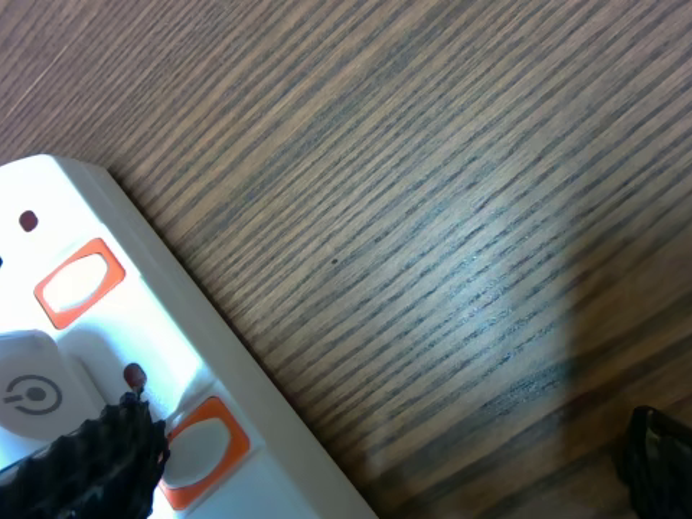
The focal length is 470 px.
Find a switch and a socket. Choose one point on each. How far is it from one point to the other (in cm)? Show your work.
Switch: pixel (195, 438), depth ≈ 10.6 cm
Socket: pixel (88, 332), depth ≈ 11.6 cm
Offset across the image ≈ 3.8 cm
Depth offset = 11.6 − 10.6 = 1.0 cm
Distance = √(offset across the image² + depth offset²) = √(3.8² + 1.0²) = 3.9 cm
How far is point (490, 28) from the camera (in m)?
0.113
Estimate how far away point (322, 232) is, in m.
0.124
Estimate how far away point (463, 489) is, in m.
0.109
